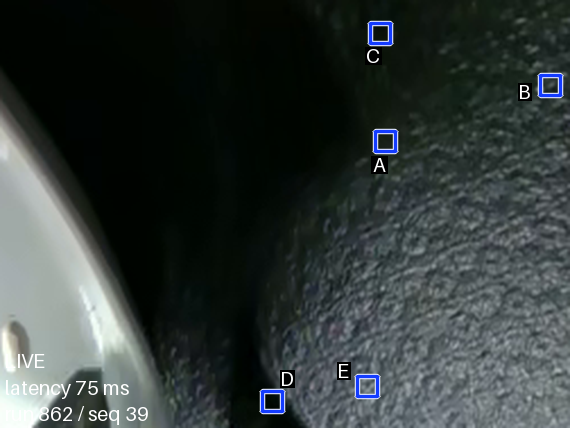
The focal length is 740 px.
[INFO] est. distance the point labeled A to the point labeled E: 3.3 centimetres
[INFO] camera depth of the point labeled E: 9.8 centimetres
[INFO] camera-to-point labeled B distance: 8.0 centimetres
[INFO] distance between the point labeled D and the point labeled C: 4.2 centimetres
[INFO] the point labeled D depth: 8.4 centimetres
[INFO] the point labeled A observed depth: 8.4 centimetres
